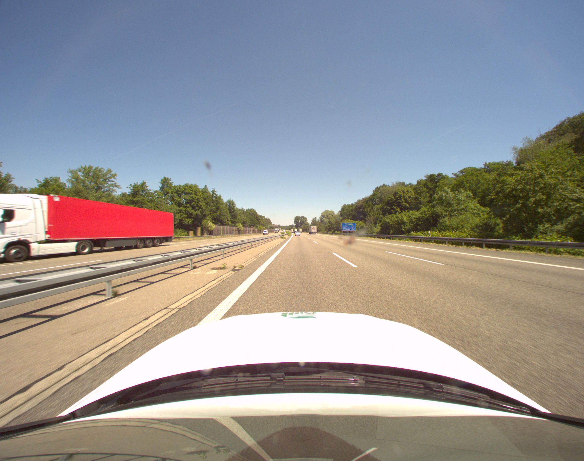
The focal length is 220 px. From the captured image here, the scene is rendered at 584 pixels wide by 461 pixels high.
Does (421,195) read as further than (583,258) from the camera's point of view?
Yes

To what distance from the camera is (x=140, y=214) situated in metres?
21.9

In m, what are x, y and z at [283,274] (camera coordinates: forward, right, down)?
(7.80, -0.45, 1.58)

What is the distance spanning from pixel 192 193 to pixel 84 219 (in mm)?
39725

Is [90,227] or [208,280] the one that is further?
[90,227]

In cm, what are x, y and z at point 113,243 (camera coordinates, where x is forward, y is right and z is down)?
(1944, -1627, 125)

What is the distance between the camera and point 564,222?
14.1 m

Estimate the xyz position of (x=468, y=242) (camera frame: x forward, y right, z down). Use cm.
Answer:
(1956, 1545, 119)

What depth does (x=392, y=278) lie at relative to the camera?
22.1 ft

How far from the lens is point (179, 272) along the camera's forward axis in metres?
8.17

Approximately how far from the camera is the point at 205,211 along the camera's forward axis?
187 feet

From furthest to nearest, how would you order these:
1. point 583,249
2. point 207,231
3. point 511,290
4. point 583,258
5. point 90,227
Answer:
1. point 207,231
2. point 90,227
3. point 583,249
4. point 583,258
5. point 511,290

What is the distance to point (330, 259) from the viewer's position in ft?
37.2

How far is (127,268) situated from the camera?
17.7ft

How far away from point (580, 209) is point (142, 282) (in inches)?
959

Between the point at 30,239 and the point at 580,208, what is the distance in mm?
34135

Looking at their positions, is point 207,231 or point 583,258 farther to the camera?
point 207,231

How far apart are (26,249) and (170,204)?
42.6m

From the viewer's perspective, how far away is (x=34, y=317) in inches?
154

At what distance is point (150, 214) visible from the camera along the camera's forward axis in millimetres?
23361

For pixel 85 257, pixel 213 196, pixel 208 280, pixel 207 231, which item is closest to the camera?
pixel 208 280

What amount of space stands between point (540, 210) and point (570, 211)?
9.50 feet

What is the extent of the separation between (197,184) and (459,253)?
59.7 m
